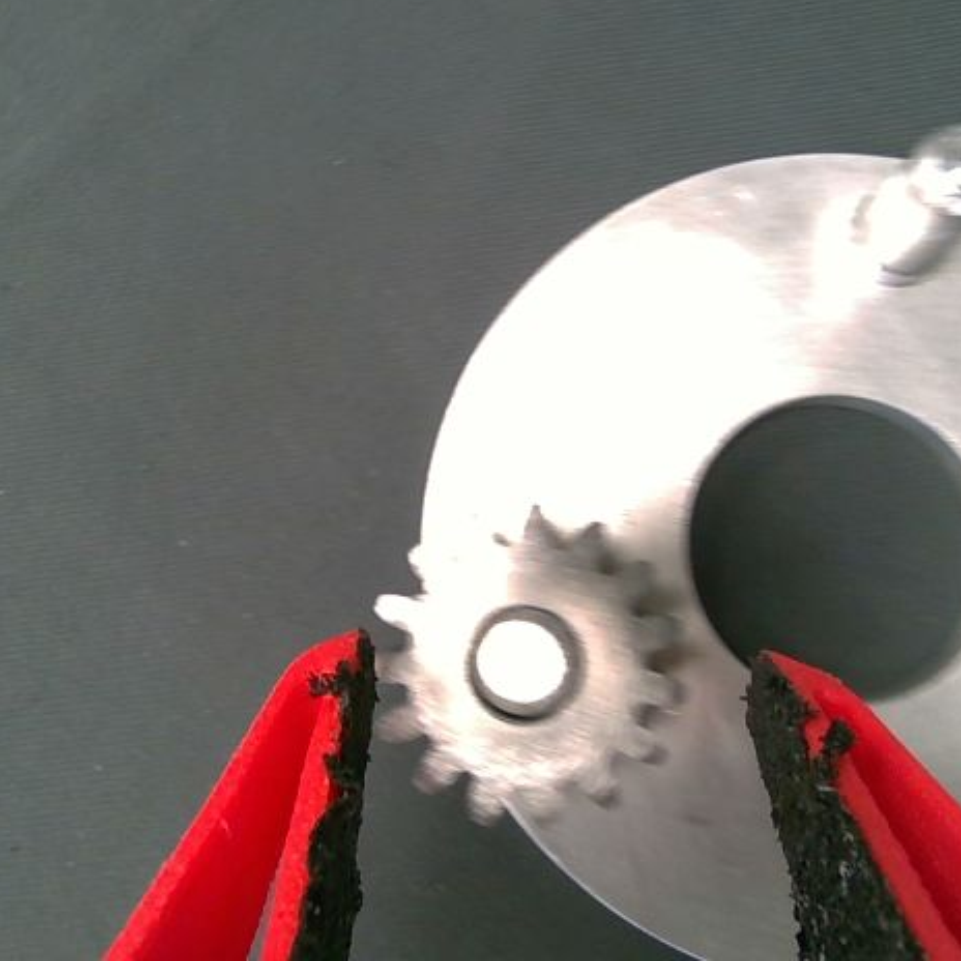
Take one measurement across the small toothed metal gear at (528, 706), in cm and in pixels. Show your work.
Real size ≈ 3.4 cm
Endpoints: (525, 529), (530, 813)
Size in the image = √((530 - 525)² + (813 - 529)²) = 284 px
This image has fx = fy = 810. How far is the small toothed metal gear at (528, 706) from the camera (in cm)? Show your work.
Depth = focal length · real size / size in the image = 810 · 3.4 / 284 = 9.7 cm
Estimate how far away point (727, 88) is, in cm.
14.6
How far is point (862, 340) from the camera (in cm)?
13.1
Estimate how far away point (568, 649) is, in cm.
9.6
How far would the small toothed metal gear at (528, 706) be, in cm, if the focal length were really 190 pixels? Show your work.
Depth = focal length · real size / size in the image = 190 · 3.4 / 284 = 2.3 cm
